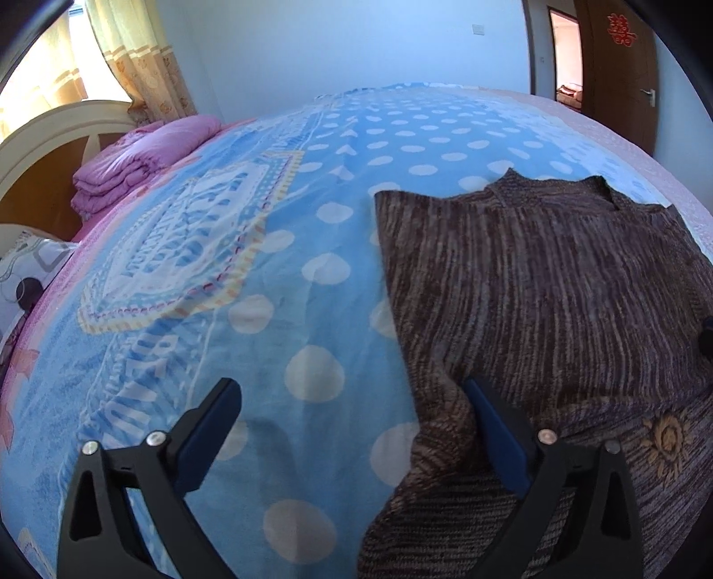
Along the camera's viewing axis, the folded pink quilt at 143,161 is 0.543 m out.
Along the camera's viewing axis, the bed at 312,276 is 0.168 m out.
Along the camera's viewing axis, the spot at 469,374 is 0.104 m out.
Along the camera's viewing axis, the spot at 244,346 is 0.140 m out.
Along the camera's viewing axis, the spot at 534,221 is 0.152 m out.
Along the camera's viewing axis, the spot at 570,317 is 0.106 m out.
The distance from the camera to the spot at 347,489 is 0.088 m.
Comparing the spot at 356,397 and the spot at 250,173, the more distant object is the spot at 250,173.
